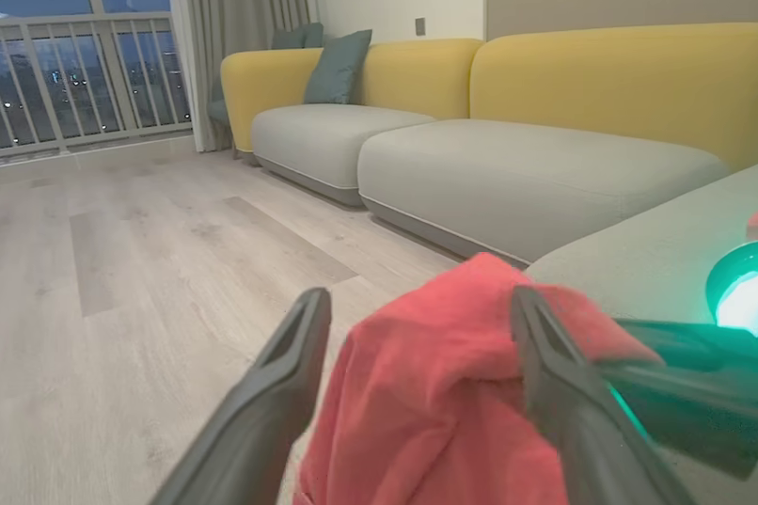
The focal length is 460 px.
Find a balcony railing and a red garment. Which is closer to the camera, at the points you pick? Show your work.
Balcony railing: at (37, 84), depth ≈ 307.6 cm
Red garment: at (430, 496), depth ≈ 12.8 cm
Comparison: 12.8 < 307.6
Closer to the camera: red garment
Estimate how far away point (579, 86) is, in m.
1.640
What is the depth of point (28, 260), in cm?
173.0
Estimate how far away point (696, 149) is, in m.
1.258
